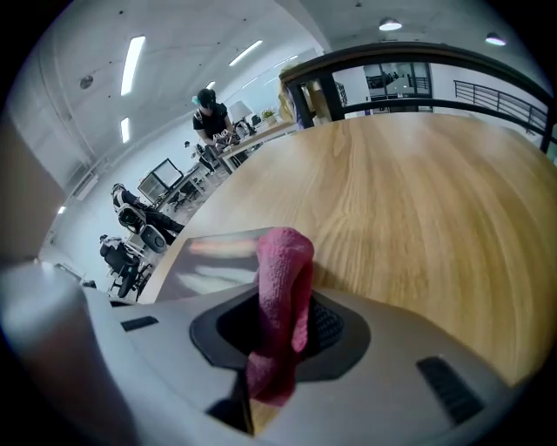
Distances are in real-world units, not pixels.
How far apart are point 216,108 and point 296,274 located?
1.664m

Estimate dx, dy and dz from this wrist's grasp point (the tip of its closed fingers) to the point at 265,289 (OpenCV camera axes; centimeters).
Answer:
(-0.5, -0.7, -2.9)

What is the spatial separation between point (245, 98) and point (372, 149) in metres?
5.812

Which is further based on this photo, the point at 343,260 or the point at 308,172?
the point at 308,172

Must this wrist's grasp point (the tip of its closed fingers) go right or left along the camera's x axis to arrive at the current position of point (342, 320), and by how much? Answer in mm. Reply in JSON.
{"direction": "right", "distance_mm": 37}

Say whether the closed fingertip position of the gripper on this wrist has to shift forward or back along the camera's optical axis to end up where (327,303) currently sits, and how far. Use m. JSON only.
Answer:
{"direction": "back", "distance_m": 0.036}

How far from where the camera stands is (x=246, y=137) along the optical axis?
1220 mm

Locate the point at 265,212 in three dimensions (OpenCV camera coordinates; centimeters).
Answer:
(-2.9, -0.9, 20.4)

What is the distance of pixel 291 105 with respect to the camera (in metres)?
0.539

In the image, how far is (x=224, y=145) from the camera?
3.946ft

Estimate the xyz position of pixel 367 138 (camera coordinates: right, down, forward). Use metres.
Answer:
(0.187, -0.177, 0.233)

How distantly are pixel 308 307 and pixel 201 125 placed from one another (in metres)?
1.708

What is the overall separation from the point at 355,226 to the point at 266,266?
0.096 metres

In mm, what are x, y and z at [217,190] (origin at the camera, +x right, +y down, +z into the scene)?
(-219, -92, 402)

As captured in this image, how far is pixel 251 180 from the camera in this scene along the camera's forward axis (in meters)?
0.318

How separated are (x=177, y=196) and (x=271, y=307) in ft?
17.113

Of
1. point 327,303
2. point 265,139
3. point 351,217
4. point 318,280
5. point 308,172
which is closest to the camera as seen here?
point 327,303

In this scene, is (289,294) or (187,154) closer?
(289,294)

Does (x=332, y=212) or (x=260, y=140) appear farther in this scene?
(x=260, y=140)

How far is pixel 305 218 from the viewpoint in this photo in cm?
16.0

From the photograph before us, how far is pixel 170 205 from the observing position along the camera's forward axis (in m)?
3.606

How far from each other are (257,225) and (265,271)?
115 mm

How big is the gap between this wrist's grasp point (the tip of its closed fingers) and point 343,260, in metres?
0.062

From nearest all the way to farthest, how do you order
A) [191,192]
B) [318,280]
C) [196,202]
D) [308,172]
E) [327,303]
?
[327,303] < [318,280] < [308,172] < [196,202] < [191,192]

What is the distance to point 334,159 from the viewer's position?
0.225m

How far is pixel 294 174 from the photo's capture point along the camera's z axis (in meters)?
0.246

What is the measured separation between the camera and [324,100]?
1.633 ft
